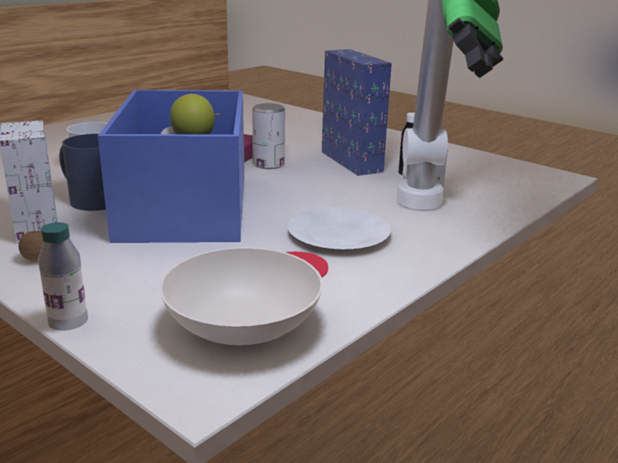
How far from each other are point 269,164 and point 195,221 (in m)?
0.363

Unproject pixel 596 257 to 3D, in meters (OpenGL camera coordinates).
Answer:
(1.335, -0.120, -3.082)

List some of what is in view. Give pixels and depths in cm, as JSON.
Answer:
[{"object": "plate", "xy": [339, 228], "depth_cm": 108.1}, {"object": "mug", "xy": [83, 171], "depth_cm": 110.2}]

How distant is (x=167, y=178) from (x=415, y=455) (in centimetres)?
125.8

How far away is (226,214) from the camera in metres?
1.012

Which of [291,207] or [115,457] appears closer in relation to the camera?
[291,207]

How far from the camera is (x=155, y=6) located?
174.4 cm

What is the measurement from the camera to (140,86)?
1.782 metres

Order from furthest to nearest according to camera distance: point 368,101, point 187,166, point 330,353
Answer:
point 368,101, point 187,166, point 330,353

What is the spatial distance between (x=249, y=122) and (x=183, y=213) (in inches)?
28.17

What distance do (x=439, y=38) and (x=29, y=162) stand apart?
64.4 centimetres

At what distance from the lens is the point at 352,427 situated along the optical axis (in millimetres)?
1985

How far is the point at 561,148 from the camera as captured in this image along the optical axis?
4.660 m

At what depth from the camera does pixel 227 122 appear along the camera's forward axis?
1.250 metres

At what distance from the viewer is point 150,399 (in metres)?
0.684

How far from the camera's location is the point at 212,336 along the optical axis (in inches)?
28.65

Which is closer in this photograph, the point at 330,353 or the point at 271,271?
the point at 330,353

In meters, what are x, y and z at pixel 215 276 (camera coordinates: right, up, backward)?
(-0.123, -0.059, -0.870)
